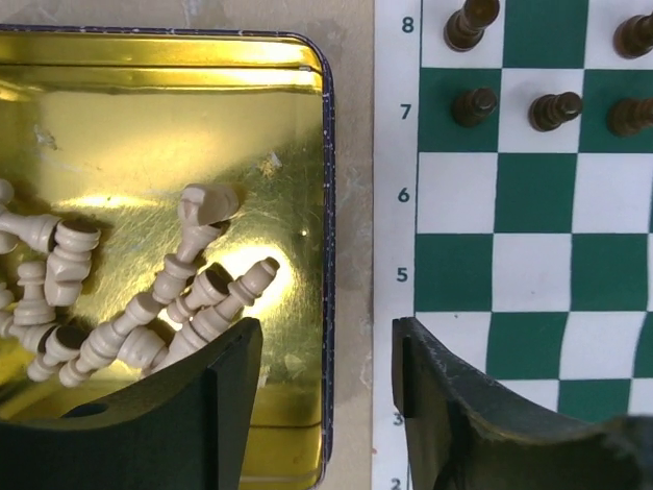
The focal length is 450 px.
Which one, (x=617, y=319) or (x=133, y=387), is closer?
(x=133, y=387)

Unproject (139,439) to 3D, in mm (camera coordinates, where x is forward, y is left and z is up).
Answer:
(63, 26, -27)

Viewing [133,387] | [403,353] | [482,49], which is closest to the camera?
[133,387]

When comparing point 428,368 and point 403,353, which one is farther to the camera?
point 403,353

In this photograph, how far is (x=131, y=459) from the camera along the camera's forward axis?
0.202 feet

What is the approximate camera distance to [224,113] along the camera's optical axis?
0.667ft

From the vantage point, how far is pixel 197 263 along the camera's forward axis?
210 mm

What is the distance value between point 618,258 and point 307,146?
0.155 metres

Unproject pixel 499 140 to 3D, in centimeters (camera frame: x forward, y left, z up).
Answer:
(19.9, -7.9, 4.8)

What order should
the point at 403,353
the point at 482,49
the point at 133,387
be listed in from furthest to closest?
the point at 482,49, the point at 403,353, the point at 133,387

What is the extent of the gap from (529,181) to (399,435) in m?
0.139

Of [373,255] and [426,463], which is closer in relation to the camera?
[426,463]

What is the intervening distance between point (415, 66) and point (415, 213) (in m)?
0.065

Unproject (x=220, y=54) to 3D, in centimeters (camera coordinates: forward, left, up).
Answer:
(17.0, 3.9, 7.1)

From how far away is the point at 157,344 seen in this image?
20.7 cm

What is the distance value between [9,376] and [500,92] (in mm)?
264

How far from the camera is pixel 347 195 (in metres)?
0.207

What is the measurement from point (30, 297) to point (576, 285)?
0.251m

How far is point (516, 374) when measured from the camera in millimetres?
214

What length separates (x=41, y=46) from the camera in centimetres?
16.8

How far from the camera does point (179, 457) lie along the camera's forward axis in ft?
0.257

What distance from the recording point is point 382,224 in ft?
0.680

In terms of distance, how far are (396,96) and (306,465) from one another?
0.164 meters
